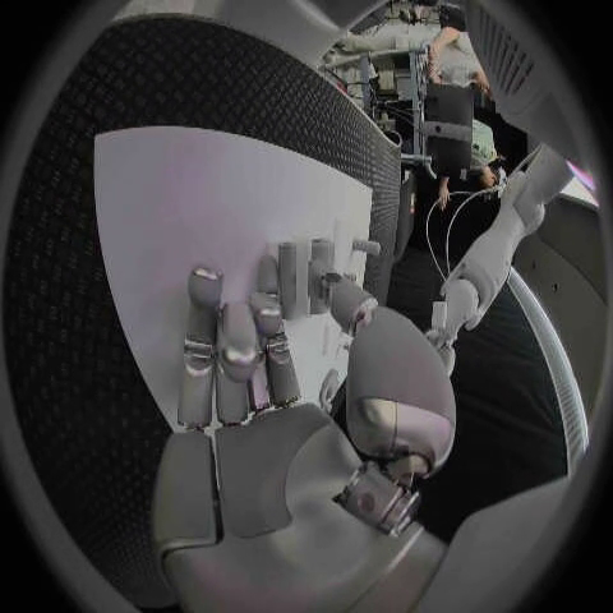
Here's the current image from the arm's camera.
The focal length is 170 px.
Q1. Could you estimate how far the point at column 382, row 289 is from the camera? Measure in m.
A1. roughly 0.606 meters

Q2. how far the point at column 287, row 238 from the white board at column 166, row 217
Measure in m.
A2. roughly 0.102 meters

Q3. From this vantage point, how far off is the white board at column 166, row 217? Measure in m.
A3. roughly 0.074 meters

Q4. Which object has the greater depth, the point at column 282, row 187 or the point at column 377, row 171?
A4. the point at column 377, row 171

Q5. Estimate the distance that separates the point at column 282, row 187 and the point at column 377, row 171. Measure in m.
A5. roughly 0.305 meters

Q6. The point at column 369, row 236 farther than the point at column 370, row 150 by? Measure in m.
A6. roughly 0.079 meters

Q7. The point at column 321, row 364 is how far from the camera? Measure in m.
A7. roughly 0.282 meters

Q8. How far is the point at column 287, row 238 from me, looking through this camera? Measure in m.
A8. roughly 0.152 meters

